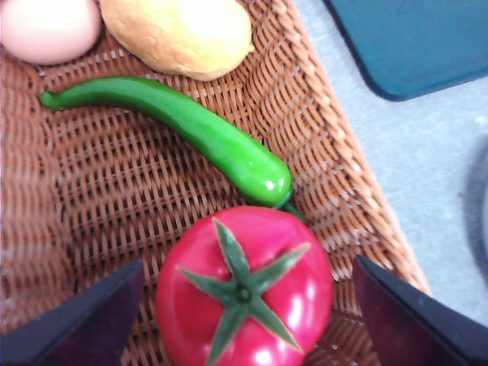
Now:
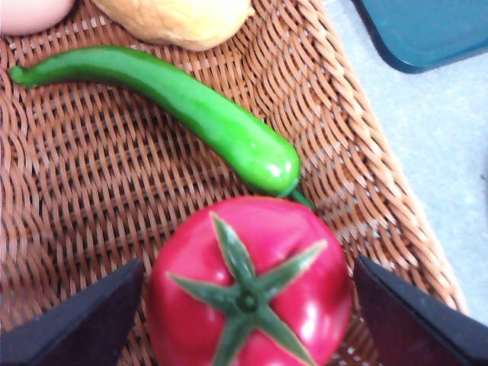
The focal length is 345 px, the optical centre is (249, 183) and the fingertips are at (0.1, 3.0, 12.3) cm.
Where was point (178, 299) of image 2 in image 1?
[184, 291]
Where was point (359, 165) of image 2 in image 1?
[342, 181]
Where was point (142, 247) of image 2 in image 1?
[151, 251]
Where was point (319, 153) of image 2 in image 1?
[309, 171]
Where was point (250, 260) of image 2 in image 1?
[246, 259]
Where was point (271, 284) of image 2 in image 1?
[263, 279]
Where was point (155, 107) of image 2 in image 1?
[165, 129]
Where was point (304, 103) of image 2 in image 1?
[296, 127]
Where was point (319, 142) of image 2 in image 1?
[309, 161]
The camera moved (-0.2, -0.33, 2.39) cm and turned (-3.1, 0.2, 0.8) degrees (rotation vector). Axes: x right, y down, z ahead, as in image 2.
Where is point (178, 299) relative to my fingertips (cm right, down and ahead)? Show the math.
Same point in image 1: (184, 291)
Lens distortion: small
Without the rotation = (184, 291) rotated by (3.1, -0.2, -0.8) degrees = (185, 272)
Parallax in y = 272 − 299 = -27 px
Pixels from centre = 272 − 183 = 89 px
Depth = (focal length × move down − pixels from centre × move ahead) / parallax = (345 × (-0.33) − 89 × 2.39) / (-27) = (-113.85 − 212.71) / (-27) = -326.56 / (-27) = 12.1 cm
Right of the camera = (x − centre x) × depth / focal length = (178 − 249) × 12.1 / 345 = -2.5 cm
Down from the camera = (y − centre y) × depth / focal length = (299 − 183) × 12.1 / 345 = 4.1 cm
Offset = (right, down, depth) − fingertips = (-2.5, 4.1, 12.1) − (0.1, 3.0, 12.3) = (-2.6, 1.1, -0.2) cm
Would the fingertips close on that exact spot? maybe
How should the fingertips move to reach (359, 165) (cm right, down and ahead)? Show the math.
Same point in image 1: (342, 181)
Lens distortion: small
Without the rotation = (342, 181) rotated by (3.1, -0.2, -0.8) degrees = (341, 161)
Parallax in x = 341 − 359 = -18 px
Pixels from centre = 341 − 249 = 92 px
Depth = (focal length × move right − pixels from centre × move ahead) / parallax = (345 × (-0.2) − 92 × 2.39) / (-18) = (-69 − 219.88) / (-18) = -288.88 / (-18) = 16.0 cm
Right of the camera = (x − centre x) × depth / focal length = (359 − 249) × 16.0 / 345 = 5.1 cm
Down from the camera = (y − centre y) × depth / focal length = (165 − 183) × 16.0 / 345 = -0.8 cm
Offset = (right, down, depth) − fingertips = (5.1, -0.8, 16.0) − (0.1, 3.0, 12.3) = (5.0, -3.8, 3.7) cm
Would the fingertips close on that exact spot? no
